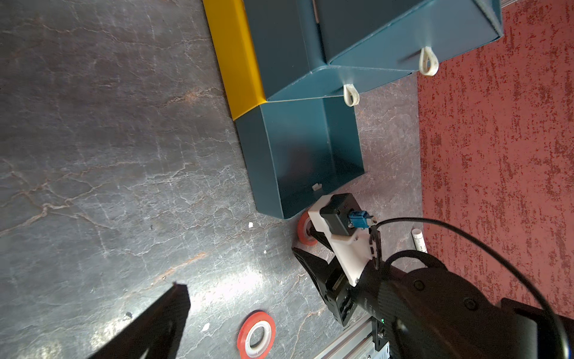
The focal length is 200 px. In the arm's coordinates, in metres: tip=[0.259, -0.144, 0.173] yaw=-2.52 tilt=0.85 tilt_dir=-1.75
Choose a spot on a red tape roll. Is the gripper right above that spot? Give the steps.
Red tape roll: pixel (260, 319)
Where the gripper would land: (190, 237)
Error right in the picture ≈ 0.087 m
Error up in the picture ≈ -0.109 m
Picture right, in the arm's axes = (cos(yaw), sin(yaw)) = (cos(-2.52), sin(-2.52)) = (-0.813, -0.582)
Picture up, in the arm's axes = (-sin(yaw), cos(yaw)) = (0.582, -0.813)
Move = error right * picture right + error up * picture up = 0.087 * (-0.813, -0.582) + (-0.109) * (0.582, -0.813) = (-0.134, 0.038) m
Goal = tip + move = (0.259, -0.144) + (-0.134, 0.038) = (0.125, -0.106) m
Distance to move = sqrt((-0.134)^2 + 0.038^2) = 0.139 m
Lined up (within 0.02 m)? 0.139 >= 0.02, so no
